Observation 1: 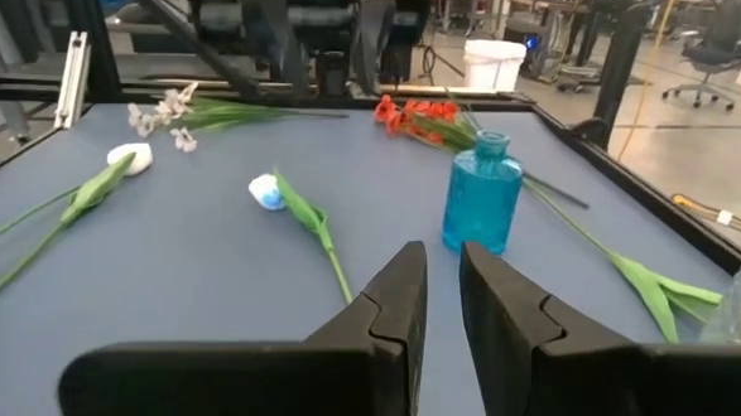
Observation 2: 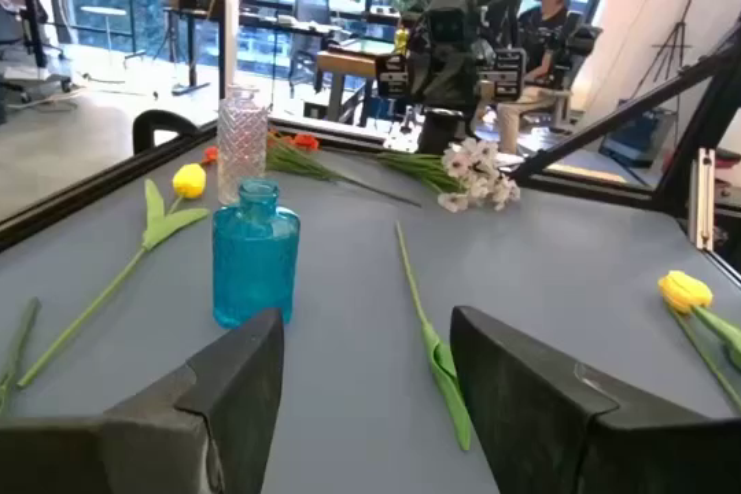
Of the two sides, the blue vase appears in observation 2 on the left.
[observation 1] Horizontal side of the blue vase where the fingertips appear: left
